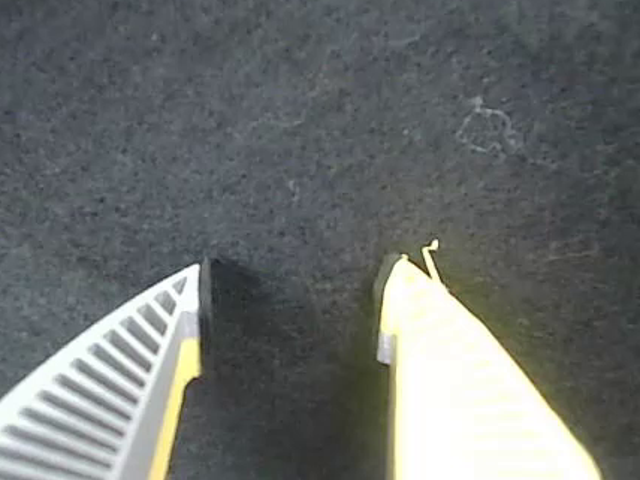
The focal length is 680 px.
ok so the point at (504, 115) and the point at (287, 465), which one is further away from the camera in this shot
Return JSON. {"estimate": "point at (287, 465)"}
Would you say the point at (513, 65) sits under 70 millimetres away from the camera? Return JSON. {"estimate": false}
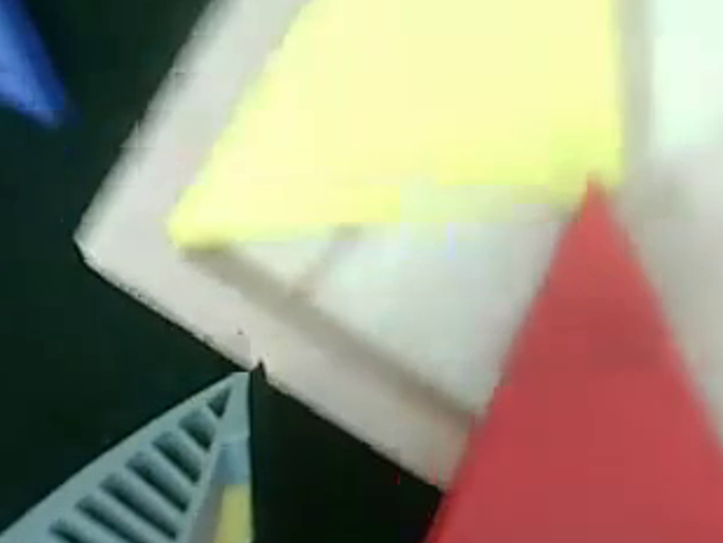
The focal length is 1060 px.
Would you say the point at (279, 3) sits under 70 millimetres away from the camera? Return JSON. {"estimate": false}
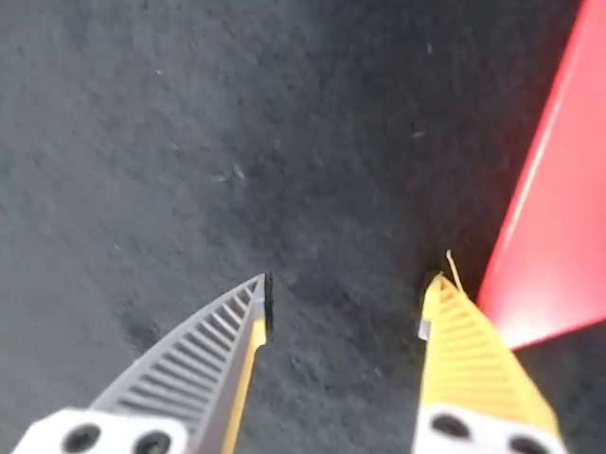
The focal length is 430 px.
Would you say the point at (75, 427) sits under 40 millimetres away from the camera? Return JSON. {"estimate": false}
